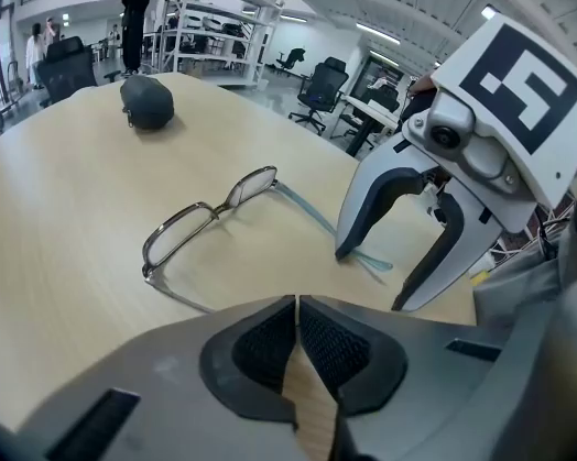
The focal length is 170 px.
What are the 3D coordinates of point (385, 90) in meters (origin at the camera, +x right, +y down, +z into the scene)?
(1.315, -1.874, 1.580)

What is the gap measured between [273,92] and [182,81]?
146.01 inches

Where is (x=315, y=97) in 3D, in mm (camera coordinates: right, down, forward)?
(364, -1855, 1878)

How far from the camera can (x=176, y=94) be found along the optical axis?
26.2 centimetres

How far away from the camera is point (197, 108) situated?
24.2cm

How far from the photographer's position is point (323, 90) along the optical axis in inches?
76.56

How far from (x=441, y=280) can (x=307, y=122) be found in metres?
2.89

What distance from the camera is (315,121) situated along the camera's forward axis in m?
2.26

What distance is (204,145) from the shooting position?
187 millimetres

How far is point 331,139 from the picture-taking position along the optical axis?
2342 millimetres

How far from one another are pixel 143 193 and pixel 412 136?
0.757ft

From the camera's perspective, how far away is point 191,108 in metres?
0.24

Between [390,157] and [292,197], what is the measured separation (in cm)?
10.6

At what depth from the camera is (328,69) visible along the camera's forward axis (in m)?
1.77

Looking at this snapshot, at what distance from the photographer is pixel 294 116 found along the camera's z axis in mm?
2336

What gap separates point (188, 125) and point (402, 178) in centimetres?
28.3

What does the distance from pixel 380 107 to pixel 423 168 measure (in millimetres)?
2229

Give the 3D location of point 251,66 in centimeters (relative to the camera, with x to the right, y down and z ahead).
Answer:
(-84.6, -348.8, 256.0)
